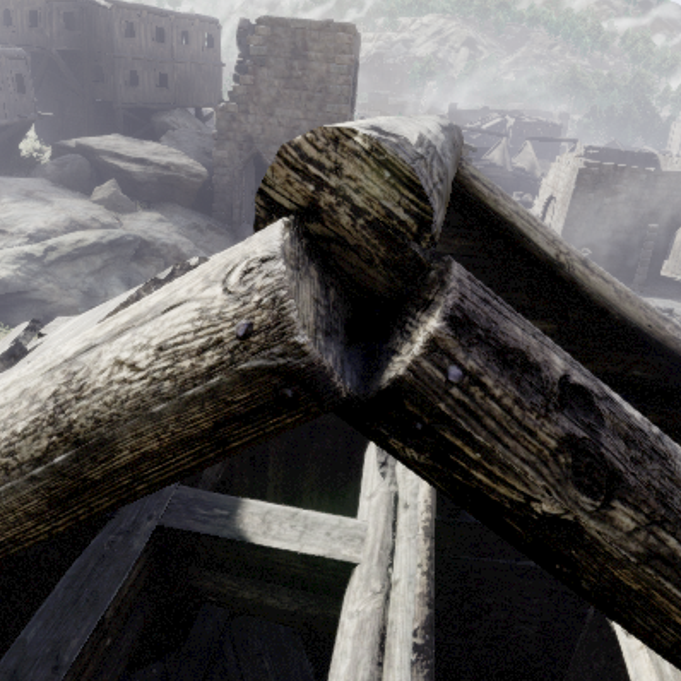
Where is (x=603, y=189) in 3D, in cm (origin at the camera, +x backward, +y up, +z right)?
(-3141, 916, 1586)

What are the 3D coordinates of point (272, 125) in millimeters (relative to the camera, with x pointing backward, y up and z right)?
(-23659, 9702, -3051)

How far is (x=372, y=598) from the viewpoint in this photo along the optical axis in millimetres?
3943

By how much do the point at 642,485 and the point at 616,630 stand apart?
413cm

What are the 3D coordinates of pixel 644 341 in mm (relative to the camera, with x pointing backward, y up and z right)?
(-5828, 8, 3277)

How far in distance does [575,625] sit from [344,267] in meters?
8.88

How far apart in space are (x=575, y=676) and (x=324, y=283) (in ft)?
18.7

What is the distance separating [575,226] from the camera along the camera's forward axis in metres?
32.3

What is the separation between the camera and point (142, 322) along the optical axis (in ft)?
4.05

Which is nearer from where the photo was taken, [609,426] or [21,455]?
[609,426]

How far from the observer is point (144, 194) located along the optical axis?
937 inches

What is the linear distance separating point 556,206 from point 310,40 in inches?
796

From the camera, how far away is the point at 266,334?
42.3 inches

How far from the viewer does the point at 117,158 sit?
2437 cm

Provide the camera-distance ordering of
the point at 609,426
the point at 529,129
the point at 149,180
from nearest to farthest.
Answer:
the point at 609,426 → the point at 149,180 → the point at 529,129

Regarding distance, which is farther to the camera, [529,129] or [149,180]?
[529,129]

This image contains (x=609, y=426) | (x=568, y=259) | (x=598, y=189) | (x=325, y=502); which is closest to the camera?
(x=609, y=426)

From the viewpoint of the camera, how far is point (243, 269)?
1.13 m

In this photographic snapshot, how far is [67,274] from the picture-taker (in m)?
16.9

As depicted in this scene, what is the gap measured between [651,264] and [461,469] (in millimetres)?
38184

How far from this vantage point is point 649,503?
3.86ft

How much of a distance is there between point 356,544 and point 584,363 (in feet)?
11.2

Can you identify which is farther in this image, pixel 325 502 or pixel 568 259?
pixel 325 502
